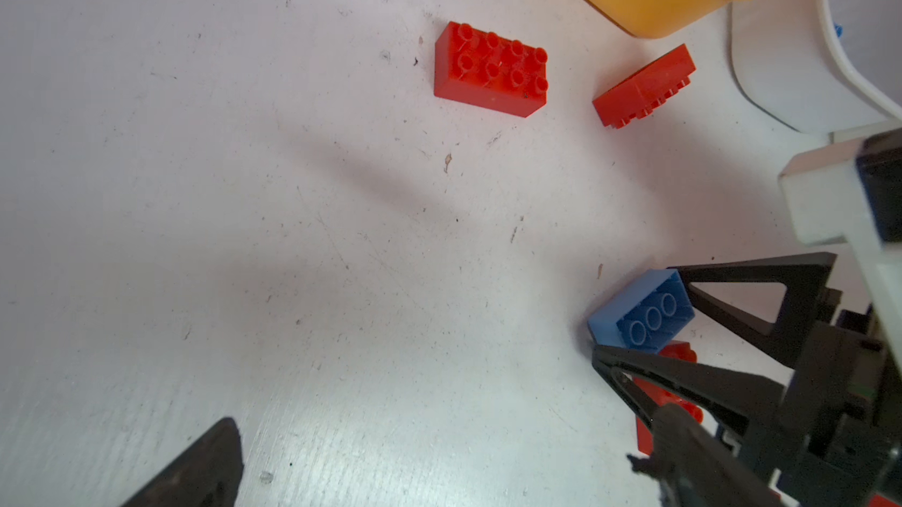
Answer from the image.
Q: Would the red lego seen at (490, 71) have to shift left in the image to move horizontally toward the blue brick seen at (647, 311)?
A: no
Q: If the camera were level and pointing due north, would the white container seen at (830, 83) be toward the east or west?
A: east
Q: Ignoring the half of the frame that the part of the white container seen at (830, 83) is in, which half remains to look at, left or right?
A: left
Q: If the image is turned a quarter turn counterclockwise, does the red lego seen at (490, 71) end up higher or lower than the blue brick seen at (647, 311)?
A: lower
